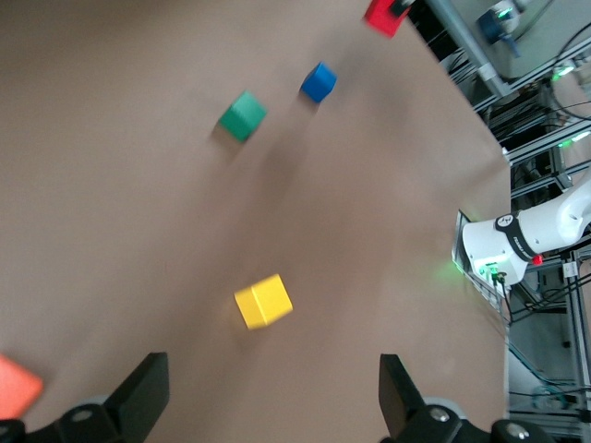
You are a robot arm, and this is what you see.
For the yellow cube, what's the left/right correction for the gripper? Reply in plain English.
Maybe 1.4 in to the left.

Looking down the gripper's axis, how far ahead of the tips is the yellow cube? Reply in plain English.
Roughly 11.9 in ahead of the tips.

